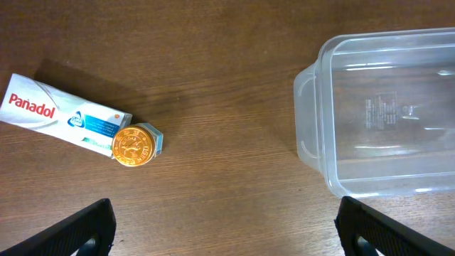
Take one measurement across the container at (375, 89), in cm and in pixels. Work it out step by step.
Real span ~ 13.1 cm
Edges: (372, 33), (382, 195)
Span in pixels = sqrt((382 - 372)**2 + (195 - 33)**2) = 162 px
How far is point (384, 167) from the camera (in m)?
0.292
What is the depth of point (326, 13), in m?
0.279
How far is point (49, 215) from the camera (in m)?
0.266
